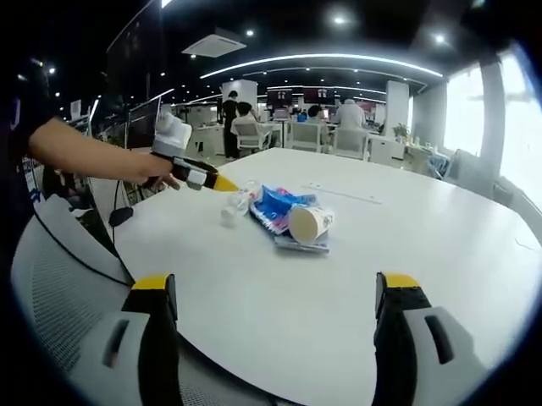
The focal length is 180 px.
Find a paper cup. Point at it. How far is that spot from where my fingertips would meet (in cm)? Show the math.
Where the fingertips would meet: at (289, 272), depth ≈ 12.8 cm
Paper cup: at (309, 223), depth ≈ 31.8 cm
Forward = object depth − fingertip depth = 31.8 − 12.8 = 19.0 cm
Right of the fingertips ≈ 5.3 cm
Down from the fingertips ≈ -1.1 cm
Straight-line distance = √(forward² + right² + down²) = √(19.0² + 5.3² + (-1.1)²) = 19.8 cm
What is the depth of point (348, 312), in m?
0.21
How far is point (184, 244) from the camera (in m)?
0.35
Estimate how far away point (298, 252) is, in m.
0.34
